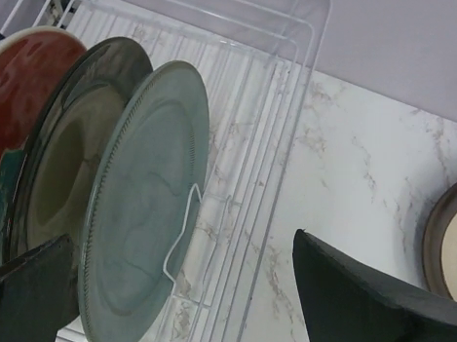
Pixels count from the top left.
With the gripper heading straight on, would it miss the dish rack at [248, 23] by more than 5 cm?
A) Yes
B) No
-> A
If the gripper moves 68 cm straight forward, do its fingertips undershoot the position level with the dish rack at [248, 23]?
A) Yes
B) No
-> B
